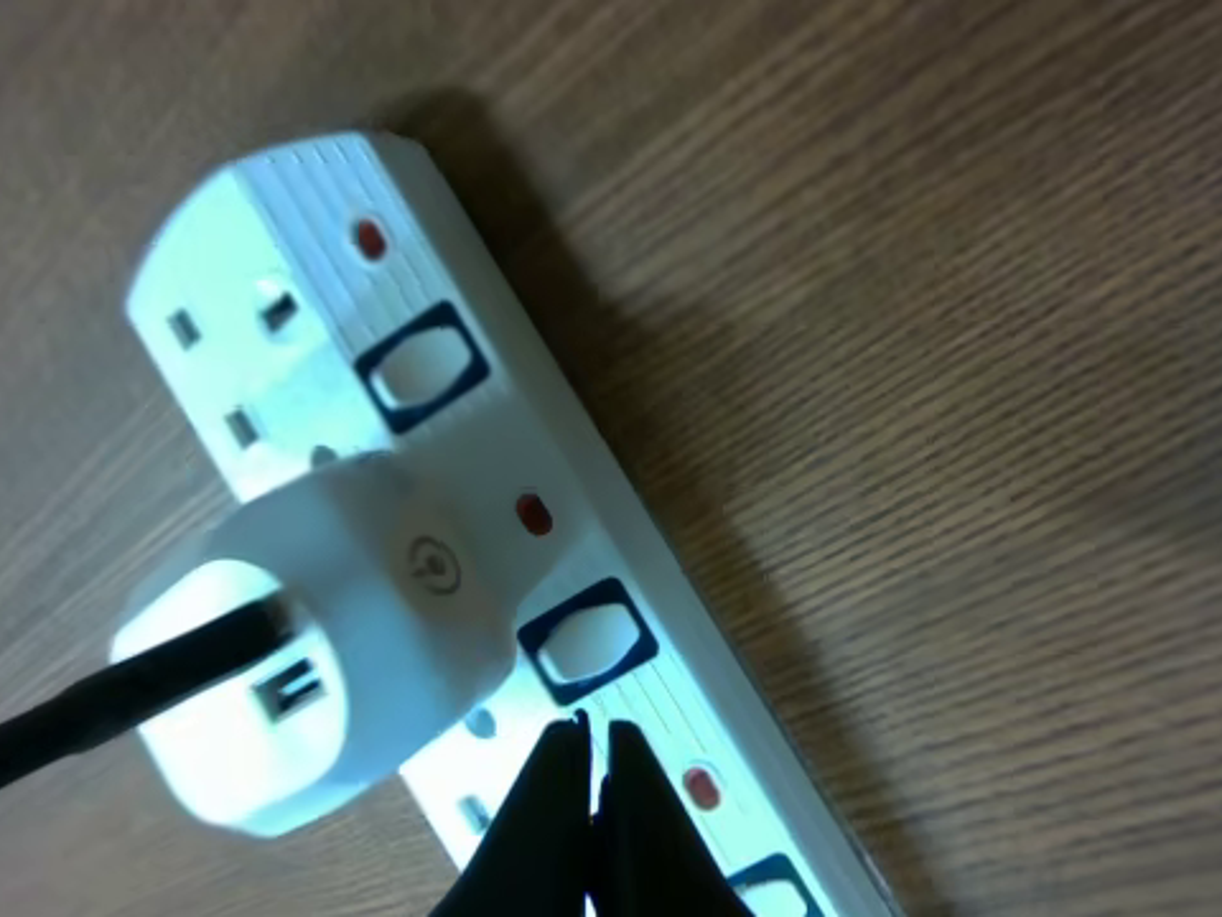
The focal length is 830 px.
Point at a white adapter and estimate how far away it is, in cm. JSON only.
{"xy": [306, 727], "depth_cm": 12.0}
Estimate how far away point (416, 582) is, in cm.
11.6
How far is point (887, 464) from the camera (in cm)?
13.3
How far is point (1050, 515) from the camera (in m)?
0.12
